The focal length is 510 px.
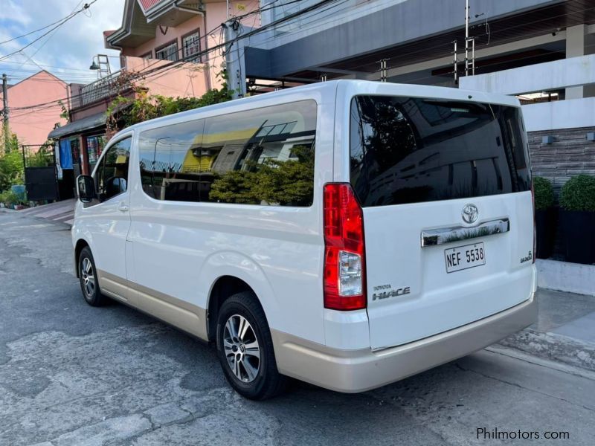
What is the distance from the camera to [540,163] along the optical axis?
682cm

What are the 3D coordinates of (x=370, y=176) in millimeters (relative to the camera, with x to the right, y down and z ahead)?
(418, -265, 2912)

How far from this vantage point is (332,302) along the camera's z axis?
2857mm

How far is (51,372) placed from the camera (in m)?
4.36

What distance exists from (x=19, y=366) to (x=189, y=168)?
2.35 m

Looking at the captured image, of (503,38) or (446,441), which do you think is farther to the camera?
(503,38)

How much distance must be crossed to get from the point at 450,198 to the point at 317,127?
3.19 ft

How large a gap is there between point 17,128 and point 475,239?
139 feet

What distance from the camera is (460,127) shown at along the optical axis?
3.37m

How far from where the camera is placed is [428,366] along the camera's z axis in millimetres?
3111

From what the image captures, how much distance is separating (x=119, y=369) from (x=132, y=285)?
94cm

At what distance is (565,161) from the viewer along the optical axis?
6559 millimetres

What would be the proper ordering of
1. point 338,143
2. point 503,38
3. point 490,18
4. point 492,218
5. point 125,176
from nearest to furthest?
point 338,143
point 492,218
point 125,176
point 490,18
point 503,38

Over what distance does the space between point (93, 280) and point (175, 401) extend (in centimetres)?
298

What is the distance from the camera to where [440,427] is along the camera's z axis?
10.8 ft

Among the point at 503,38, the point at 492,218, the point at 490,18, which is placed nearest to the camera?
the point at 492,218

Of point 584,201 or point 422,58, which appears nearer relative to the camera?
point 584,201

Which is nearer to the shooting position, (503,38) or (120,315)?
(120,315)

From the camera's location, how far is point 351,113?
2.88 meters

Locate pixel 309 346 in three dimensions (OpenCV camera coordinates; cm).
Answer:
(7, 74, 303)

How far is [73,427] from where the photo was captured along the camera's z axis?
11.1 ft

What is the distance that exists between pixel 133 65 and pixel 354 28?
800 centimetres

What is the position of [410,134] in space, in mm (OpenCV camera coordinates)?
(689, -540, 3100)
